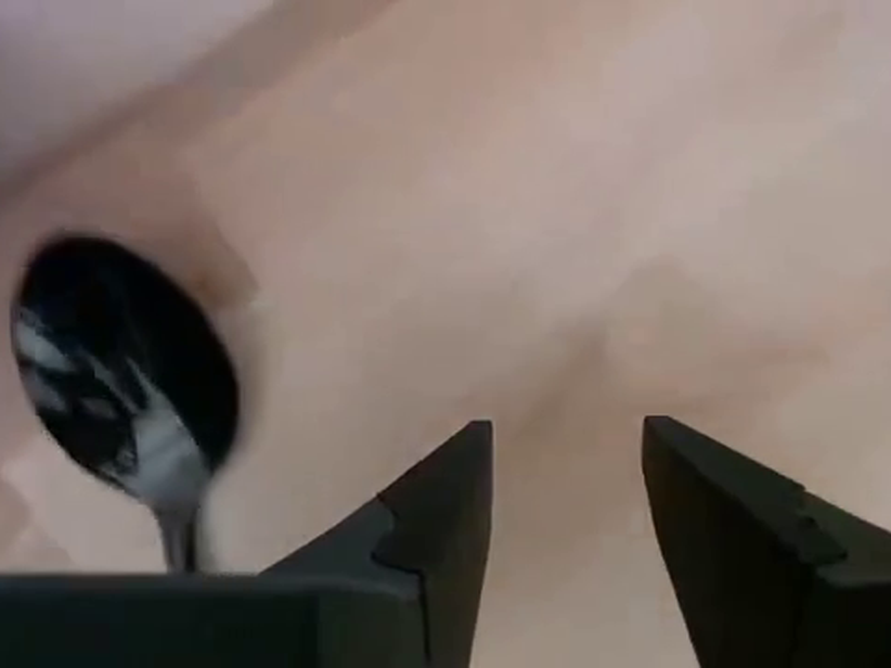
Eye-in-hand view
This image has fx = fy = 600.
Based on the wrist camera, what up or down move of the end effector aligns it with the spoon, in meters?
Up: 0.009m.
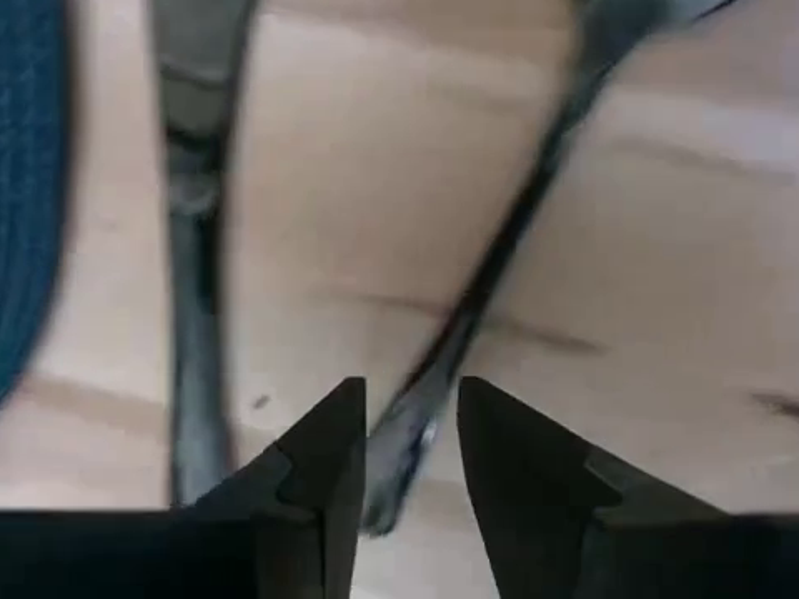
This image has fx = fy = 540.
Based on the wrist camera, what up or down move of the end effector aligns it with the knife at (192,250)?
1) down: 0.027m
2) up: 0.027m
2)
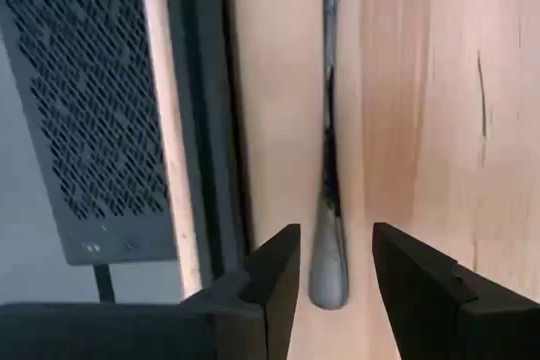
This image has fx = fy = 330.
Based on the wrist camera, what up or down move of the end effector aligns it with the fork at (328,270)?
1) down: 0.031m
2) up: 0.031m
1)
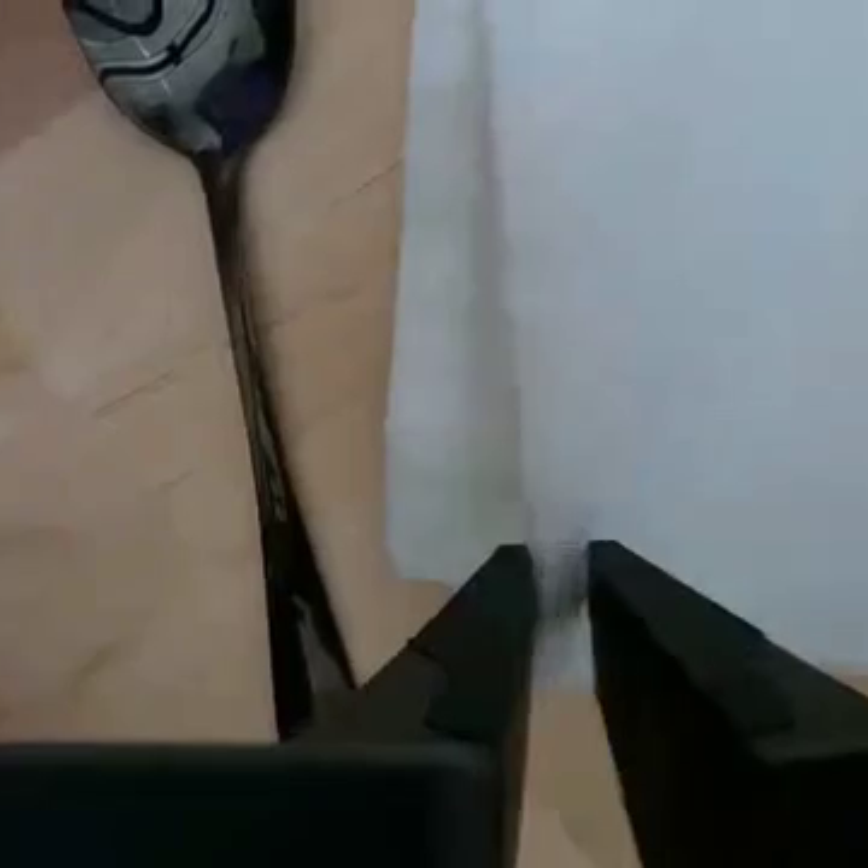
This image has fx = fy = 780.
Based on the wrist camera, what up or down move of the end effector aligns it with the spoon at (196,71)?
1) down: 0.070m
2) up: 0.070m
2)
